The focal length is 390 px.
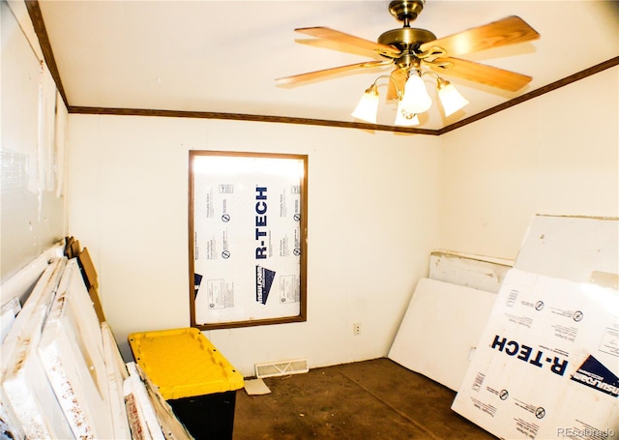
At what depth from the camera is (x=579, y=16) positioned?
1789 millimetres

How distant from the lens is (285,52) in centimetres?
210

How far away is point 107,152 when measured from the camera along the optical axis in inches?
121

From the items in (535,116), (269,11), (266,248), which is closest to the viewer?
(269,11)

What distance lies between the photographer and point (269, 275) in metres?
3.49

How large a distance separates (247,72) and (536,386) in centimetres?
262

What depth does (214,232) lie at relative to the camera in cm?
333

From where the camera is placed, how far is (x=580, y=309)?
2.36 metres

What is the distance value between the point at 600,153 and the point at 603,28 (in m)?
0.87

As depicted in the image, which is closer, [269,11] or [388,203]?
[269,11]

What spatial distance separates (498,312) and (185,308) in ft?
7.99

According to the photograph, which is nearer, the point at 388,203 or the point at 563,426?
the point at 563,426

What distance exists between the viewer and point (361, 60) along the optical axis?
2.23 metres

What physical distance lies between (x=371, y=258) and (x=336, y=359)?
1.01 meters

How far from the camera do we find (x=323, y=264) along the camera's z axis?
3.62 metres

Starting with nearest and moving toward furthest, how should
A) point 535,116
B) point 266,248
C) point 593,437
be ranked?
1. point 593,437
2. point 535,116
3. point 266,248

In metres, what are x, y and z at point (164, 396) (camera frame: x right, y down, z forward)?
(-0.75, 0.92, 2.04)

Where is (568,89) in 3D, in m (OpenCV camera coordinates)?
(1.74, -0.88, 2.63)

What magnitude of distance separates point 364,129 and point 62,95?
2.42m

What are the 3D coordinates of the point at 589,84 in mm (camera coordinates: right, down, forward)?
(1787, -864, 2496)

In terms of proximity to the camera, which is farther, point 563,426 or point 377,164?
point 377,164

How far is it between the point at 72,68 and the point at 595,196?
3.28 metres

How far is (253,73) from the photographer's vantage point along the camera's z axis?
240 cm
